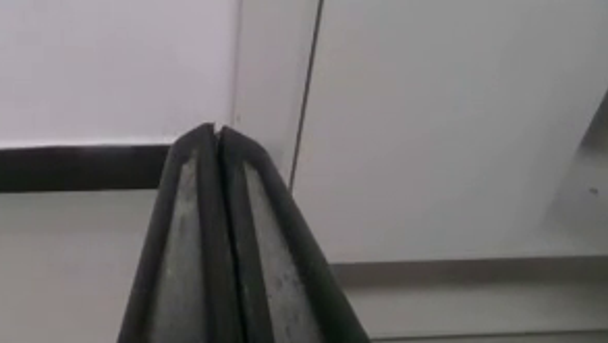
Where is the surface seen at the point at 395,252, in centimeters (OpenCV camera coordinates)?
(9.0, 8.5, 74.0)

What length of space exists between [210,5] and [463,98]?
13.69 inches

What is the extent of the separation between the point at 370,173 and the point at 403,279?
0.795 feet

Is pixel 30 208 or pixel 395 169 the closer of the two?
pixel 395 169

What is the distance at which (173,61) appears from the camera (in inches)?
33.78

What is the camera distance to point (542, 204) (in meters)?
0.74

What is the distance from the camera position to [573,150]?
0.70 metres

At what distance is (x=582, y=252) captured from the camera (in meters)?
0.82

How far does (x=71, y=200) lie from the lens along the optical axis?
2.966 ft

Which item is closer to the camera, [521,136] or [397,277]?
[521,136]

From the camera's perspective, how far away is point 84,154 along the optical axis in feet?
2.93

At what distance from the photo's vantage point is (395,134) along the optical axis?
0.63 m

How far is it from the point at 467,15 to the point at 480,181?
0.617 feet

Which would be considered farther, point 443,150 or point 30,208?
point 30,208

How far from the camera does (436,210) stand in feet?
2.34

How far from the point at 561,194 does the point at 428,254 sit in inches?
8.26

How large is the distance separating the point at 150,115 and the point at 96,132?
0.08 metres

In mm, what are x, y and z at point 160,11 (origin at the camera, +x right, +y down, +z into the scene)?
(-177, -197, 812)

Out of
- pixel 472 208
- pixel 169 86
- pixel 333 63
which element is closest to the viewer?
pixel 333 63

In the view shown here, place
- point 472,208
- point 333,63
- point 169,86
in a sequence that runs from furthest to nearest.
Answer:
point 169,86
point 472,208
point 333,63

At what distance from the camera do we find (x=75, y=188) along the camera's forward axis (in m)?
0.92

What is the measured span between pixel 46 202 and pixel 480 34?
0.60 meters

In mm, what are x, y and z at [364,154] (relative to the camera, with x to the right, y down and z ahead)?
(51, -15, 641)
